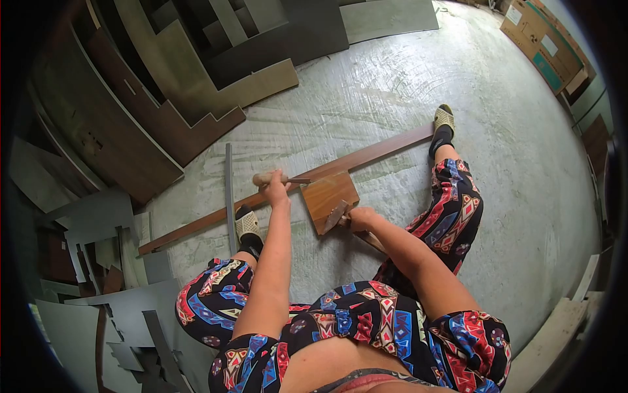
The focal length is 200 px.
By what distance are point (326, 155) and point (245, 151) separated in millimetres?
330

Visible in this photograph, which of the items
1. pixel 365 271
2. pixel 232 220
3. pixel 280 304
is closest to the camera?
pixel 280 304

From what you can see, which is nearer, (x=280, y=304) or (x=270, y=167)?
(x=280, y=304)

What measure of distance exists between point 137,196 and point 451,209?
4.513 ft

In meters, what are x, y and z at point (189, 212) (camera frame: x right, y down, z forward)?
(-0.548, 0.113, 0.748)

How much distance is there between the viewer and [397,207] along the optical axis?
64.2 cm

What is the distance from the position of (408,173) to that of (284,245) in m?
0.500

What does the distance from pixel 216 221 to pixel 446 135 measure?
92.3cm

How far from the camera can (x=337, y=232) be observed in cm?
63.8

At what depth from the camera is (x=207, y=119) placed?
73.8 centimetres

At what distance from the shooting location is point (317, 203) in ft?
2.155

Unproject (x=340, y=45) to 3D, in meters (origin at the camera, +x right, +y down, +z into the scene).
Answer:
(0.122, -0.697, 0.812)

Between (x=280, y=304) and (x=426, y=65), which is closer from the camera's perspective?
(x=280, y=304)

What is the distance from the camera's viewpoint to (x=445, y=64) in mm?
769

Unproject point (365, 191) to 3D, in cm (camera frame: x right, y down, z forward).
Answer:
(16.9, 1.5, 66.9)

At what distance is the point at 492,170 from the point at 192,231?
133.2 cm

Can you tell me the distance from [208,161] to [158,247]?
0.511 m

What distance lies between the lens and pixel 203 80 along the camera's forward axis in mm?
654

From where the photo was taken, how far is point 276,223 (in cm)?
44.6

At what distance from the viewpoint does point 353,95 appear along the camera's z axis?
765 mm

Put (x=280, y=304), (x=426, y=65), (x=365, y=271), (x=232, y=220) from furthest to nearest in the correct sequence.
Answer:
(x=426, y=65) → (x=232, y=220) → (x=365, y=271) → (x=280, y=304)

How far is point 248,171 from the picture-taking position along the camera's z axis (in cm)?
74.8
